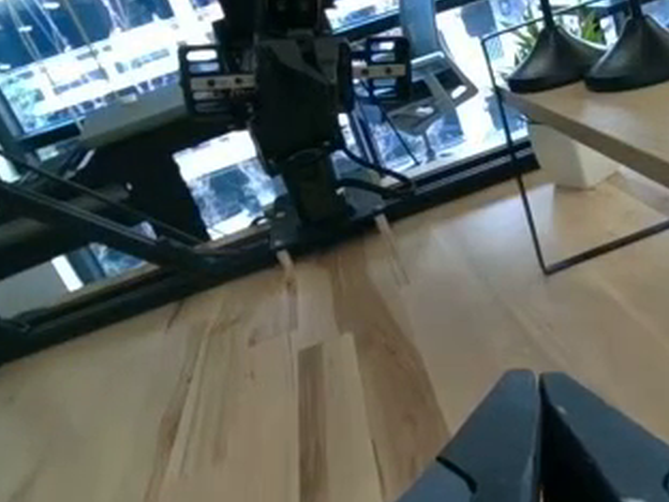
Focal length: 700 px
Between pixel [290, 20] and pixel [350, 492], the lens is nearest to pixel [350, 492].
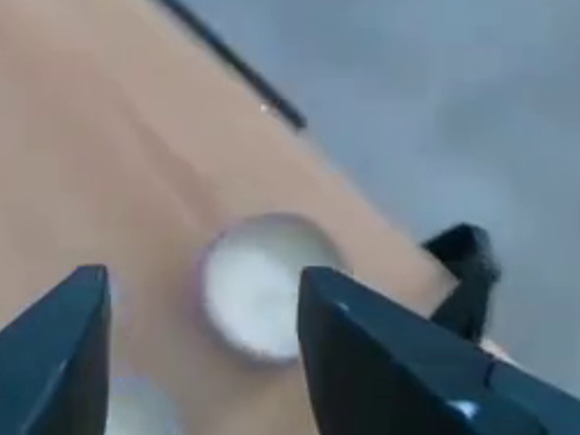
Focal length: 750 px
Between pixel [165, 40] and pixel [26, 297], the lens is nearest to pixel [26, 297].
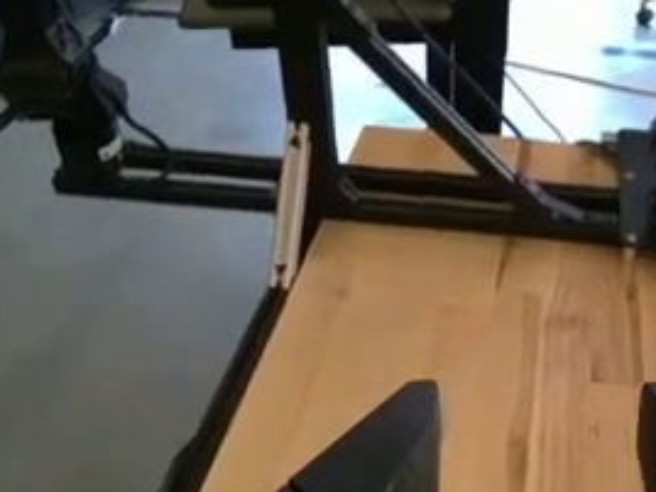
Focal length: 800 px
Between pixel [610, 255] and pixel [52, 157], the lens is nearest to pixel [610, 255].
